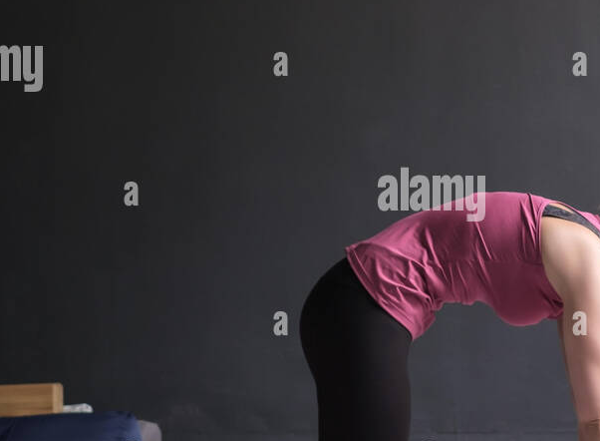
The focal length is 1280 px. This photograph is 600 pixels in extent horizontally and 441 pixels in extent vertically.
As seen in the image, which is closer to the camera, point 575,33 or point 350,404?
point 350,404

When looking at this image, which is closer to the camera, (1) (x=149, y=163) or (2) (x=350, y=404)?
(2) (x=350, y=404)

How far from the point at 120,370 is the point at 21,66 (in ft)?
3.56

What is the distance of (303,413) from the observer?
430cm

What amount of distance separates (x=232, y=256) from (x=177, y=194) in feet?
0.93

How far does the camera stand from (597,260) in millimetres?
2521

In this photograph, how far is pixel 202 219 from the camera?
4386 mm

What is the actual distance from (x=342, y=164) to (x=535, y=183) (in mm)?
660

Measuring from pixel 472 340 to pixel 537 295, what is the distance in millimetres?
1687

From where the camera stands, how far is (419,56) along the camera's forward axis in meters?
4.34

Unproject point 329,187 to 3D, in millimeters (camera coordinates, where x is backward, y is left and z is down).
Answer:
(-4347, -100, -113)

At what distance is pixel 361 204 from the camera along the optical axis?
4.33 m

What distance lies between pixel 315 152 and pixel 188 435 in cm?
104

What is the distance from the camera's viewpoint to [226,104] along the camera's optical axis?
173 inches

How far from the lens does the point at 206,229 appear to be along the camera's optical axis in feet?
14.4

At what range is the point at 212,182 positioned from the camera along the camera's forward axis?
439 cm

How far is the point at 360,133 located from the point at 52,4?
3.72 ft

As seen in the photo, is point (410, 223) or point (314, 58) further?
point (314, 58)

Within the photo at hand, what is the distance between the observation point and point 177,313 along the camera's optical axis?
14.3 ft

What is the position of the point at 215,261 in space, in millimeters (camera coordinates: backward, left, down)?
(-4375, 283, 140)

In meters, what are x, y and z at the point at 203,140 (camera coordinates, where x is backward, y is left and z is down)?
(-4.40, 0.32, -0.27)
